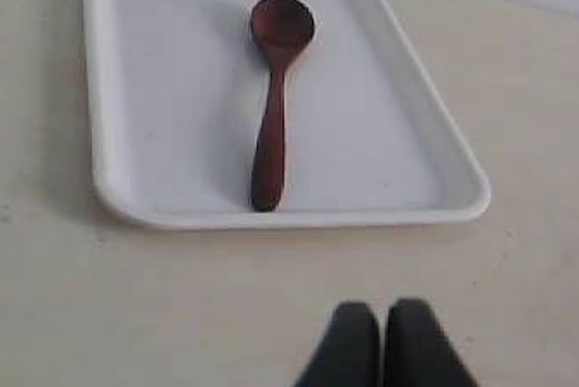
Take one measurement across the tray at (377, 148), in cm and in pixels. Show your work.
Real size ≈ 19.9 cm
Edge pixels: (89, 88), (434, 88)
Size in the image = 434 − 89 = 345 px
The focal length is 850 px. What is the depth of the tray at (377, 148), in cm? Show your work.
Distance from the camera = focal length × real size ÷ size in the image = 850 × 19.9 ÷ 345 = 49.0 cm
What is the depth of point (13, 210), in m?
0.368
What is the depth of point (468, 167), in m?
0.466
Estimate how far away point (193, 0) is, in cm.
54.9
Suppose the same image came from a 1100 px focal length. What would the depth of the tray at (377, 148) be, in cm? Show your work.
Distance from the camera = focal length × real size ÷ size in the image = 1100 × 19.9 ÷ 345 = 63.4 cm
